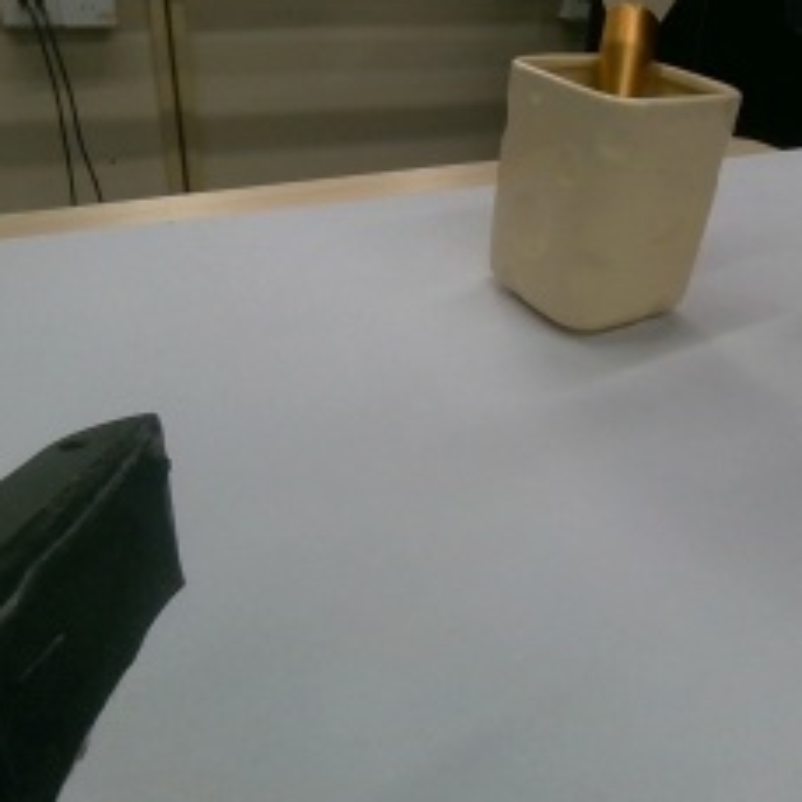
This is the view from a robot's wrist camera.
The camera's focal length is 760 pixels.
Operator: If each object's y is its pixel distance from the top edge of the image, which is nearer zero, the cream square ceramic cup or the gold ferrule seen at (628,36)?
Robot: the gold ferrule
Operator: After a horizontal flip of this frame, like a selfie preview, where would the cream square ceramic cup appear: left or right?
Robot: left
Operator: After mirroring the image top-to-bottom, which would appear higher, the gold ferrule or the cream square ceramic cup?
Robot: the cream square ceramic cup
